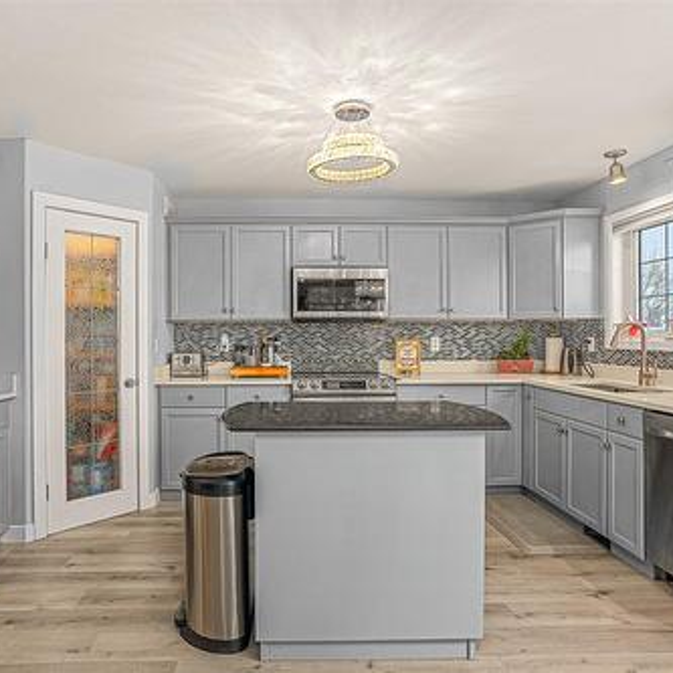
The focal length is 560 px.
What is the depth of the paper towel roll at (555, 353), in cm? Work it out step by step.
Opposite edges: (554, 336), (553, 373)
Real size: about 32.0 cm
Size in pixels = sqrt((554 - 553)^2 + (373 - 336)^2) = 37 px
Distance from the camera = focal length * real size / size in pixels = 560 * 32.0 / 37 = 484.3 cm
